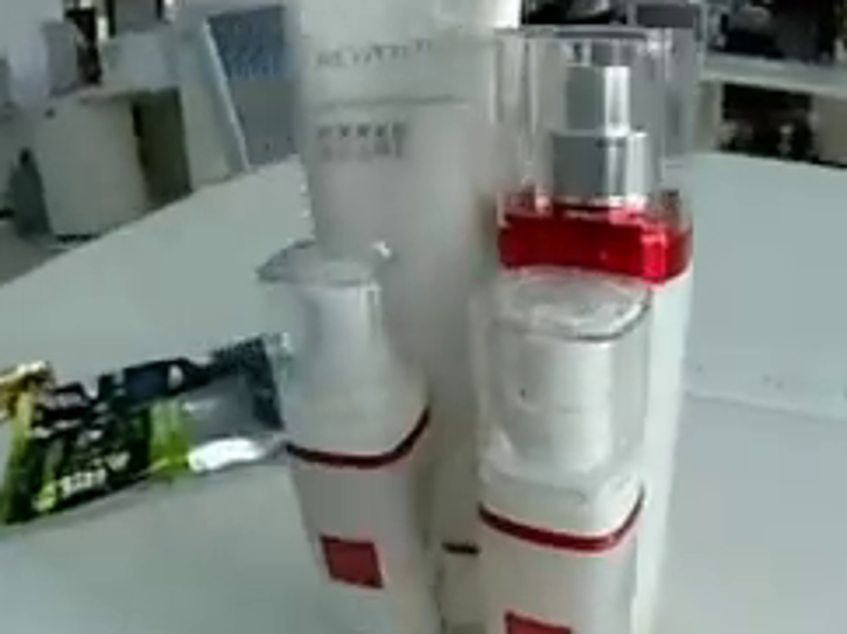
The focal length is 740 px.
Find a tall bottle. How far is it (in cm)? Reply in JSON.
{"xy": [355, 404], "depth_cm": 15.1}
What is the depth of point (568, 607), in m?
0.14
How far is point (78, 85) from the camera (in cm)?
306.6
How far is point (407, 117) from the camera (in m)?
0.15
